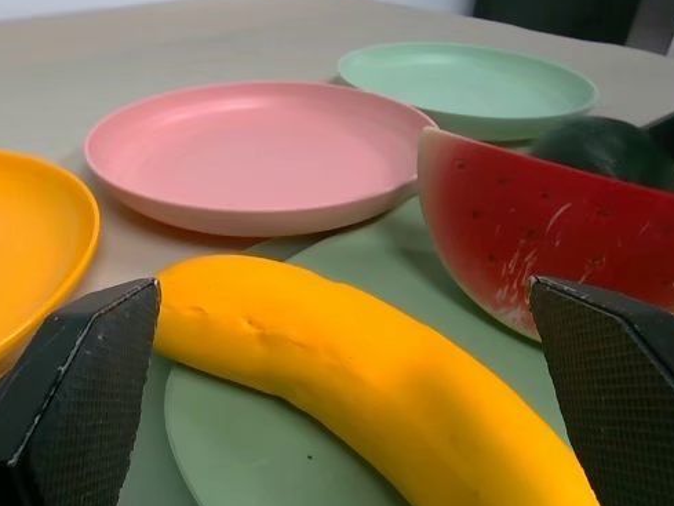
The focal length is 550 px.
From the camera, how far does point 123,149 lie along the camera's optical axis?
1.026ft

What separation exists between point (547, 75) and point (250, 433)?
41.0cm

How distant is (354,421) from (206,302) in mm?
58

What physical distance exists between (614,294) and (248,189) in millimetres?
224

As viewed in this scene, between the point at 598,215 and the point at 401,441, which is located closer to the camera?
the point at 401,441

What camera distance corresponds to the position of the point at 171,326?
6.45 inches

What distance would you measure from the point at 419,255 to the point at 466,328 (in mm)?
50

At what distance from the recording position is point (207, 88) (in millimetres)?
369

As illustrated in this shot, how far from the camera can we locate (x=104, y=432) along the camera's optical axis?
73mm

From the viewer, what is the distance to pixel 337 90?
0.367 m

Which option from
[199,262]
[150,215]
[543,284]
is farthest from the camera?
[150,215]

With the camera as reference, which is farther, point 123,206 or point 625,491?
point 123,206

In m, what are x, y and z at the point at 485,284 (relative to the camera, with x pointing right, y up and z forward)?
(0.056, -0.012, 0.209)

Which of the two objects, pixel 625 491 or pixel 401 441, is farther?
pixel 401 441

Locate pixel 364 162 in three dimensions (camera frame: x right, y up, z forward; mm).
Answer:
(16, 54, 322)

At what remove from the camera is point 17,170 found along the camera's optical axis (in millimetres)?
266

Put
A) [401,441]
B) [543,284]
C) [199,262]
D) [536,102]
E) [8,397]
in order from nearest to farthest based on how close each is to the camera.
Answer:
1. [8,397]
2. [543,284]
3. [401,441]
4. [199,262]
5. [536,102]

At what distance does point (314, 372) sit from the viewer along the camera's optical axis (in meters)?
0.149

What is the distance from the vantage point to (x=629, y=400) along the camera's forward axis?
0.075 meters

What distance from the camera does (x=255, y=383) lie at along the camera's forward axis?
0.159 m

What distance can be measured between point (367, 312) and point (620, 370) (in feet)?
0.293

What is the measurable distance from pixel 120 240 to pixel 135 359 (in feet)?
0.566

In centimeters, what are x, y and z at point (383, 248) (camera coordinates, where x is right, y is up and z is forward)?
(2.1, 0.2, 25.4)
